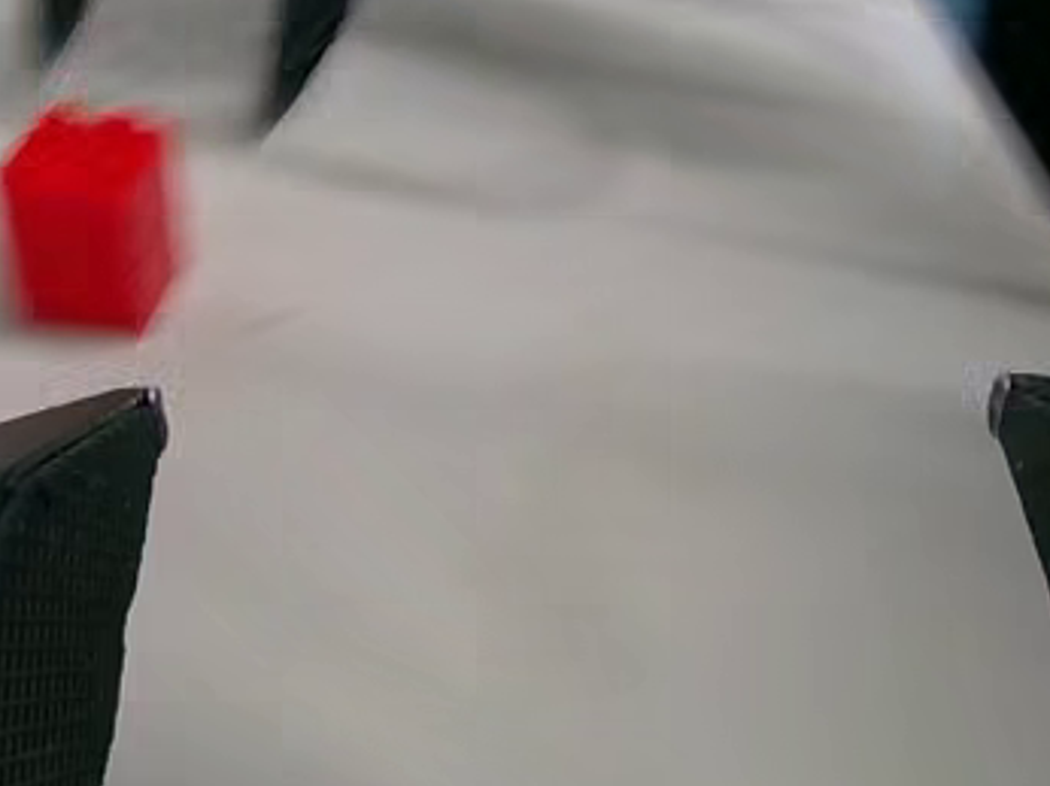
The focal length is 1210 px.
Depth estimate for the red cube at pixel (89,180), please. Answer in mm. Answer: The camera is 246 millimeters from the red cube at pixel (89,180).
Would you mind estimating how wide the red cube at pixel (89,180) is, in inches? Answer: I'd put it at 1.4 inches.
